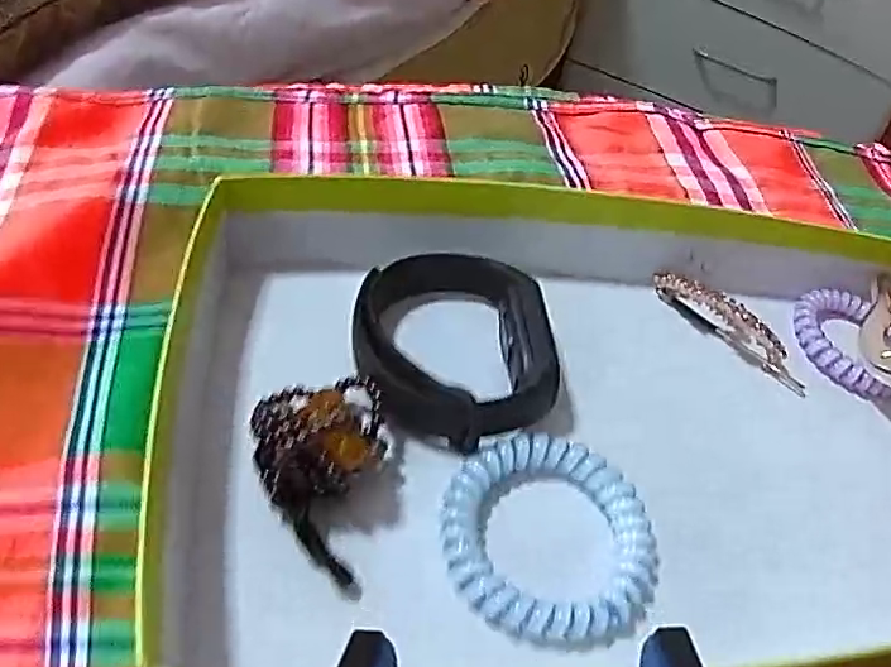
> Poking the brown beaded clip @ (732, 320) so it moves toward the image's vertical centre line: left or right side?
right
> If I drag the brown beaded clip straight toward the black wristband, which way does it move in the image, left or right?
left
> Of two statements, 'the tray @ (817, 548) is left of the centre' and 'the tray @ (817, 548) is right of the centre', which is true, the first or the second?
the second
